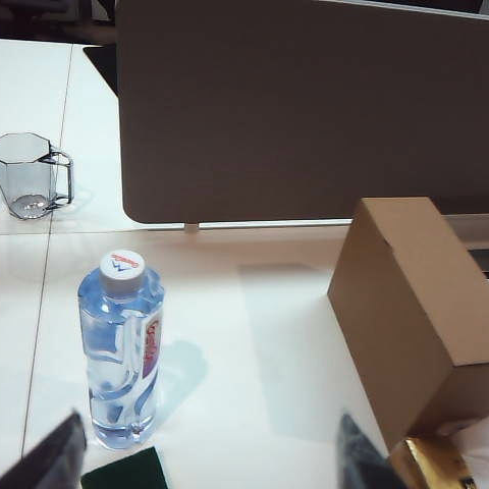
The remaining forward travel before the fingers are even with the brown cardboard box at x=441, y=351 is 24.8 cm.
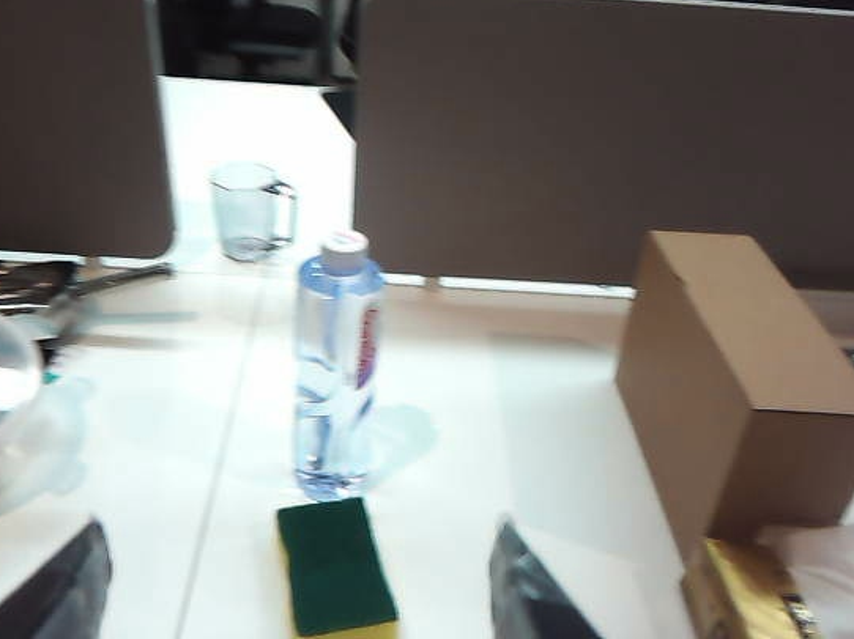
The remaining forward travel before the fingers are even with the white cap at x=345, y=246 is 35.8 cm.
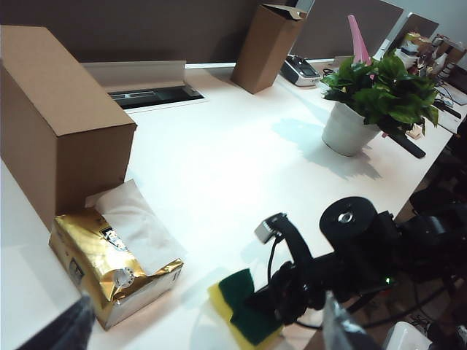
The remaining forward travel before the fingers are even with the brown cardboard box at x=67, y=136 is 25.0 cm.
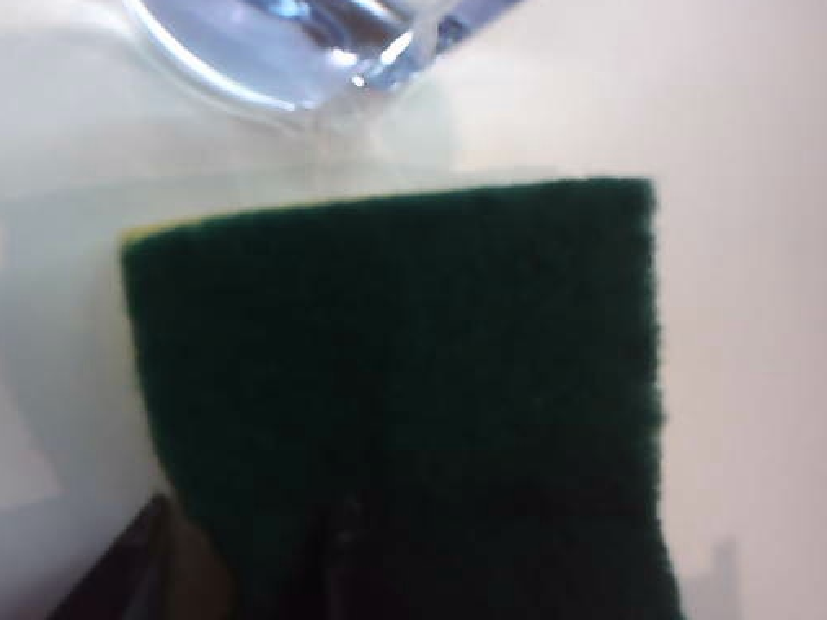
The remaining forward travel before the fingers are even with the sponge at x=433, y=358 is 2.5 cm.
